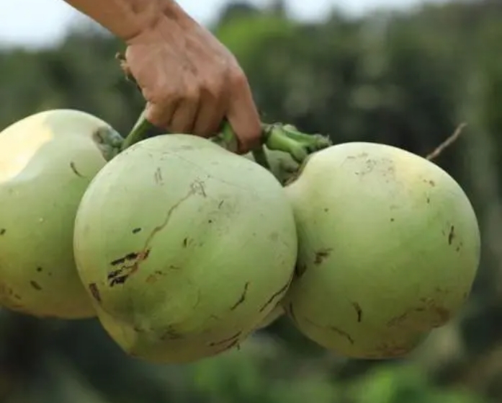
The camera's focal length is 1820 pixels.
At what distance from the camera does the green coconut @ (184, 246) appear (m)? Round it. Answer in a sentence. The camera is 1.5 m from the green coconut @ (184, 246).
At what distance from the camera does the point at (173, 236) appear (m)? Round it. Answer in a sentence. The camera is 1.5 m from the point at (173, 236).
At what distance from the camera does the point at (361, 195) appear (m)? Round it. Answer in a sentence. The camera is 1.6 m from the point at (361, 195).
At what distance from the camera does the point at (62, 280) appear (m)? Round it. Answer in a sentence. The camera is 1.6 m from the point at (62, 280).
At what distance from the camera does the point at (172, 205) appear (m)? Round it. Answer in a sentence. The camera is 1.5 m from the point at (172, 205).
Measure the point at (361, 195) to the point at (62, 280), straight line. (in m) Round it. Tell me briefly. 0.3 m or so.
